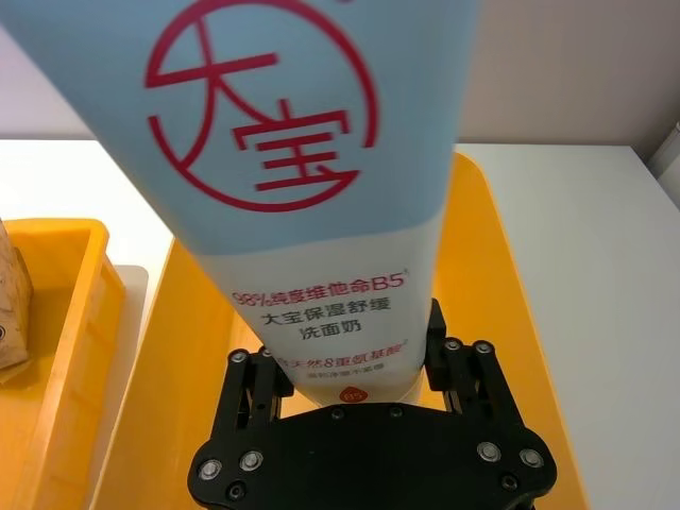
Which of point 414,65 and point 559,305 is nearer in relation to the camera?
point 414,65

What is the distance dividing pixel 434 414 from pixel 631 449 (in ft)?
0.991

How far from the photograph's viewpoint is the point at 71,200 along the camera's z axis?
0.397 metres

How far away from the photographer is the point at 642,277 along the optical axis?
0.425 m

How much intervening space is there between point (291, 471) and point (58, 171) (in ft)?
1.426

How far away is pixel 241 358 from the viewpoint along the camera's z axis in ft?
0.495

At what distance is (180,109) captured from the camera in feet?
0.201

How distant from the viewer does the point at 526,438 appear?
109 mm

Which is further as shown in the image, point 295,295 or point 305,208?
point 295,295

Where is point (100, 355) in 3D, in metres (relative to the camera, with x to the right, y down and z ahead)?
(-0.172, 0.072, 0.295)

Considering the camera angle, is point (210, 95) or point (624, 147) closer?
point (210, 95)

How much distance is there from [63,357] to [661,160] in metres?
0.684

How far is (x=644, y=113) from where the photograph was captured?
505 millimetres

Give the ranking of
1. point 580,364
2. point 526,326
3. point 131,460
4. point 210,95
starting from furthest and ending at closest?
1. point 580,364
2. point 526,326
3. point 131,460
4. point 210,95

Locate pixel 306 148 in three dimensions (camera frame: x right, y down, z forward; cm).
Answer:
(-0.6, -1.7, 6.8)

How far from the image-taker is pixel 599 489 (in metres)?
0.301

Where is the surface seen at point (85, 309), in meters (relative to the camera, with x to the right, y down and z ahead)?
(-0.164, 0.035, 0.265)

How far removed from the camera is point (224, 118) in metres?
0.063

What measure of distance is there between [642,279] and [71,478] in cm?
51.3

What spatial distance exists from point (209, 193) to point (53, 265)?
31.9 cm

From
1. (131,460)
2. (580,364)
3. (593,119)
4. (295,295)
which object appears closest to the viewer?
(295,295)

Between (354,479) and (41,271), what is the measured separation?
0.327 metres

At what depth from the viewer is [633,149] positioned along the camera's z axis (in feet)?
1.850
